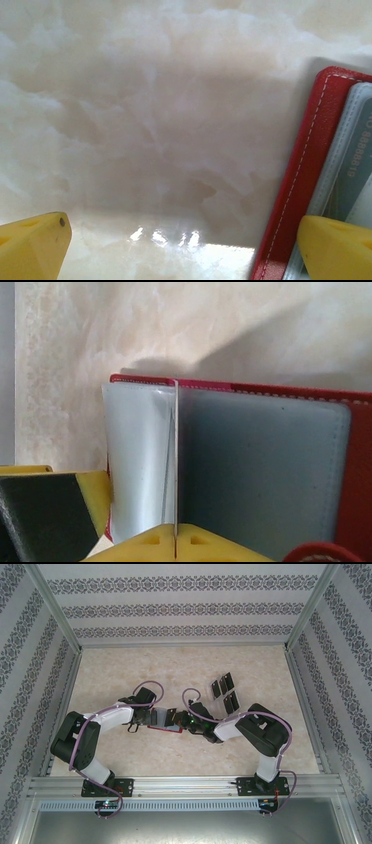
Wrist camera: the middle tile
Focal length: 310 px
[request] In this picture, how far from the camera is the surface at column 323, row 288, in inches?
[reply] The camera is 3.5 in from the surface at column 323, row 288.
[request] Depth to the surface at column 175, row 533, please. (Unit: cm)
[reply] Estimated at 8.3 cm.
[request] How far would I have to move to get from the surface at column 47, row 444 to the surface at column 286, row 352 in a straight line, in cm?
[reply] approx 30.4 cm
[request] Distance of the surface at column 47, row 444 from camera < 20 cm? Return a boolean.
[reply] False
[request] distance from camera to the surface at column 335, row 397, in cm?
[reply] The camera is 8.5 cm from the surface at column 335, row 397.
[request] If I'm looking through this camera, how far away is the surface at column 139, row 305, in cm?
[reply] 17.4 cm.
